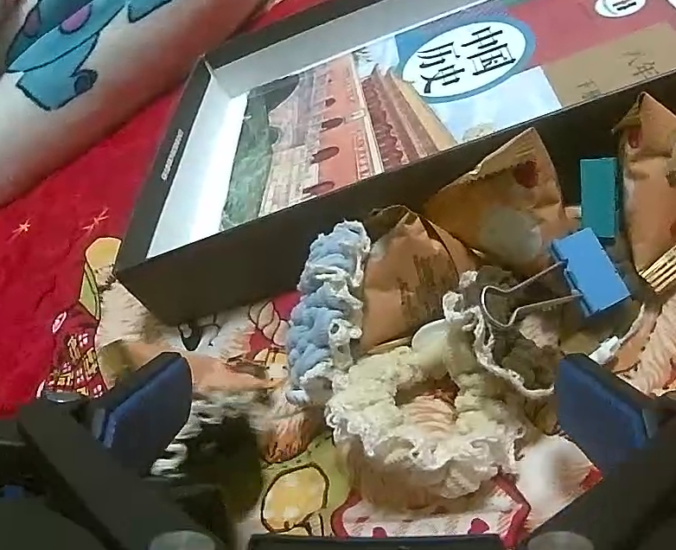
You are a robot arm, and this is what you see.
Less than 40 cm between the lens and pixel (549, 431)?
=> Yes.
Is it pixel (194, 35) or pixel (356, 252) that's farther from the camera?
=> Pixel (194, 35).
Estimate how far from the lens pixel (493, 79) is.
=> 32.1 cm.
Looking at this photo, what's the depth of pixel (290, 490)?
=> 21.4 cm.
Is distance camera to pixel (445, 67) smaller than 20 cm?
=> No.
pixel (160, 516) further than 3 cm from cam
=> Yes.
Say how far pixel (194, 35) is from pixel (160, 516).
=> 51.5 cm.
